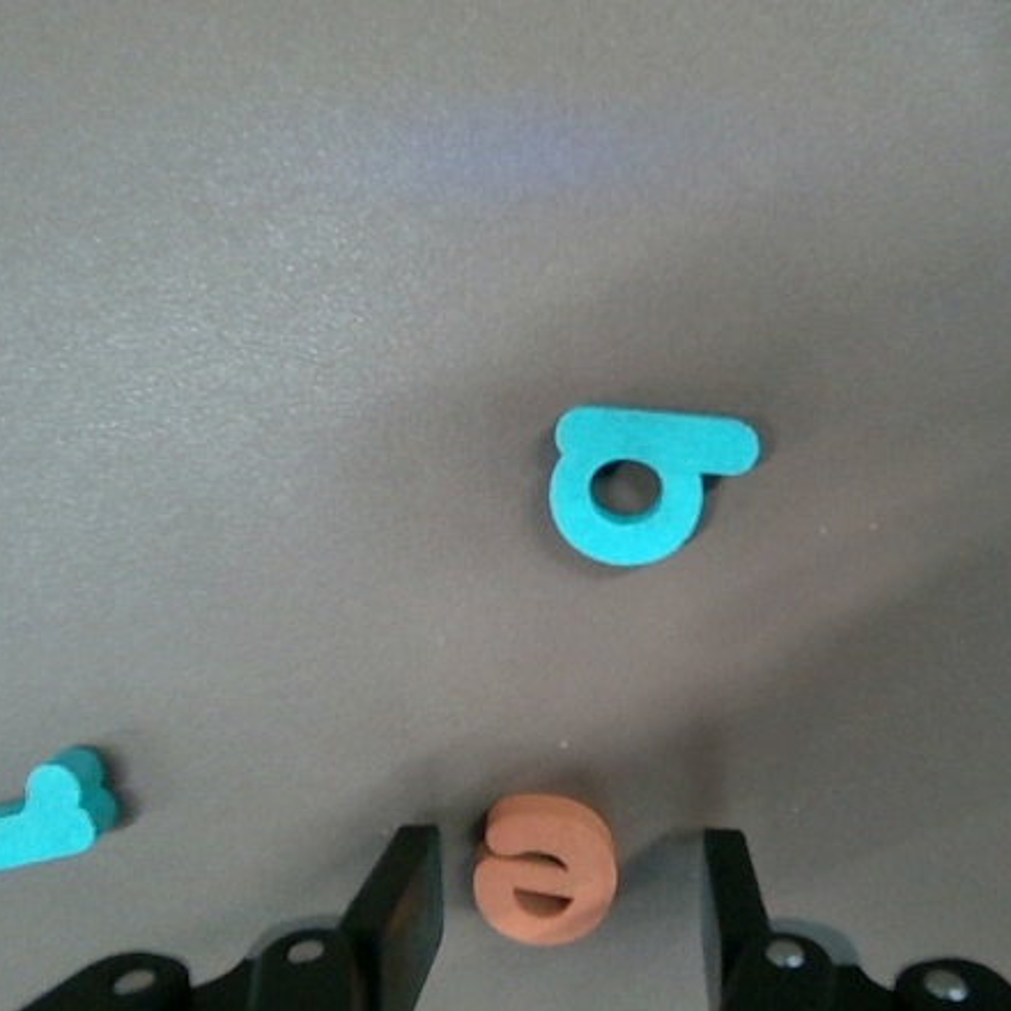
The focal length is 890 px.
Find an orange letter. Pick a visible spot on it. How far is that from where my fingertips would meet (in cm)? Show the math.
Where the fingertips would meet: pixel (576, 878), depth ~ 16.4 cm
Orange letter: pixel (545, 878), depth ~ 15.5 cm
Ahead = object depth - fingertip depth = 15.5 - 16.4 = -0.9 cm
Right of the fingertips ~ -0.5 cm
Down from the fingertips ~ -0.3 cm
Distance = sqrt(ahead**2 + right**2 + down**2) = sqrt((-0.9)**2 + (-0.5)**2 + (-0.3)**2) = 1.1 cm
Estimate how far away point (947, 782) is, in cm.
16.2
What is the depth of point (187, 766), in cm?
15.6
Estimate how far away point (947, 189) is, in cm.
14.2
